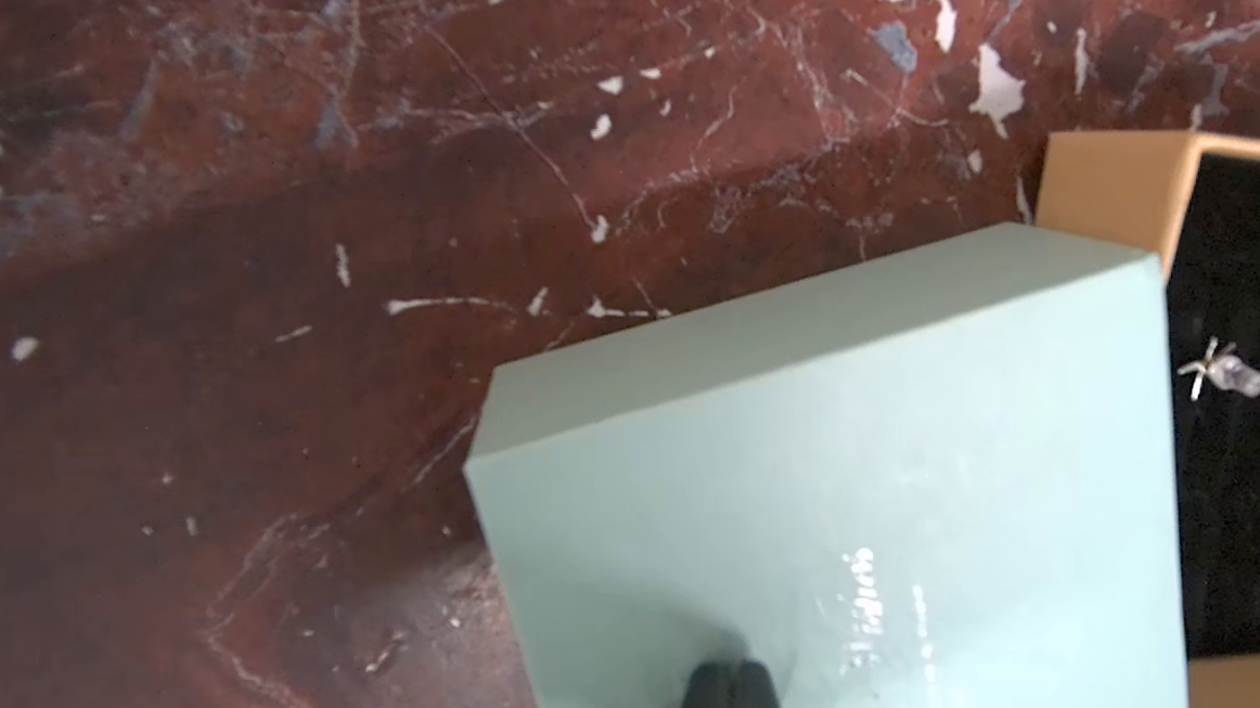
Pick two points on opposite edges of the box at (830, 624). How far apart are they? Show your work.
Physical span ≈ 8.9 cm
Edges: (539, 706), (1175, 529)
Span in pixels = √((1175 − 539)² + (706 − 529)²) = 660 px
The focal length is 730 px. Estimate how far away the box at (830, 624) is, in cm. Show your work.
Distance = focal length × physical span / span in pixels = 730 × 8.9 / 660 = 9.8 cm
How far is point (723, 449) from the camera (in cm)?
8.7
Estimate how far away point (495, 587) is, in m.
0.122
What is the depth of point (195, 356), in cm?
10.6
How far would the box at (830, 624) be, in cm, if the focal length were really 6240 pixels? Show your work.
Distance = focal length × physical span / span in pixels = 6240 × 8.9 / 660 = 84.1 cm
